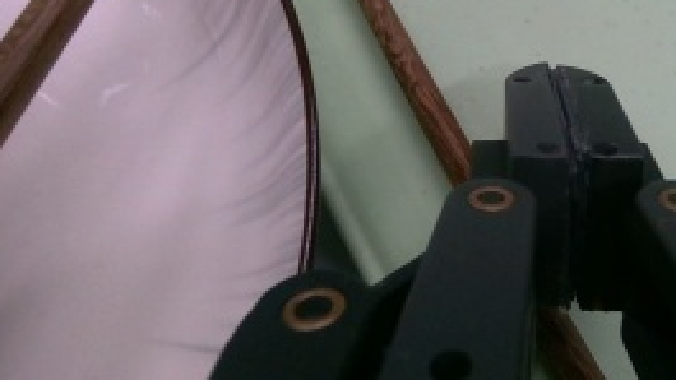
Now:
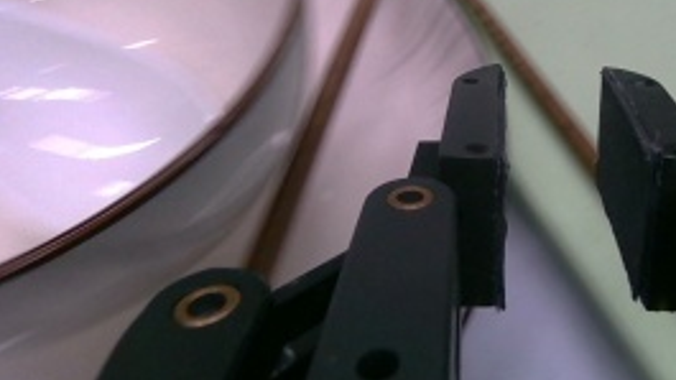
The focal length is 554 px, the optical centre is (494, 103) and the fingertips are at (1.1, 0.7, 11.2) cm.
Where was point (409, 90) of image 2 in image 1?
[212, 109]
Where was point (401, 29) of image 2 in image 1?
[203, 6]
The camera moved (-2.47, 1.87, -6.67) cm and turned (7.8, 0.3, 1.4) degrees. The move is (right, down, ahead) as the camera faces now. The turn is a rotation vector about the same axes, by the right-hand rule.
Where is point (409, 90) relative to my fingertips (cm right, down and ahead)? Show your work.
In image 1: (212, 109)
Lens distortion: small
With the camera's turn undone = (212, 109) rotated by (-7.8, -0.3, -1.4) degrees = (206, 192)
Shift in x = 206 - 409 = -203 px
Pixels from centre = 206 - 494 = -288 px
Depth = (focal length * move right - pixels from centre * move ahead) / shift = (554 * (-2.47) - (-288) * (-6.67)) / (-203) = (-1368.38 - 1920.96) / (-203) = -3289.34 / (-203) = 16.2 cm
Right of the camera = (x - centre x) * depth / focal length = (409 - 494) * 16.2 / 554 = -2.5 cm
Down from the camera = (y - centre y) * depth / focal length = (90 - 103) * 16.2 / 554 = -0.4 cm
Offset = (right, down, depth) - fingertips = (-2.5, -0.4, 16.2) - (1.1, 0.7, 11.2) = (-3.6, -1.1, 5.0) cm
Between the fingers? no
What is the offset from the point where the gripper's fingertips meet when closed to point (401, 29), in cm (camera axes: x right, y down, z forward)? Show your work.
In image 1: (203, 6)
Lens distortion: small
With the camera's turn undone = (203, 6) rotated by (-7.8, -0.3, -1.4) degrees = (202, 89)
Shift in x = 202 - 401 = -199 px
Pixels from centre = 202 - 494 = -292 px
Depth = (focal length * move right - pixels from centre * move ahead) / shift = (554 * (-2.47) - (-292) * (-6.67)) / (-199) = (-1368.38 - 1947.64) / (-199) = -3316.02 / (-199) = 16.7 cm
Right of the camera = (x - centre x) * depth / focal length = (401 - 494) * 16.7 / 554 = -2.8 cm
Down from the camera = (y - centre y) * depth / focal length = (29 - 103) * 16.7 / 554 = -2.2 cm
Offset = (right, down, depth) - fingertips = (-2.8, -2.2, 16.7) - (1.1, 0.7, 11.2) = (-3.9, -2.9, 5.5) cm
Between the fingers? no
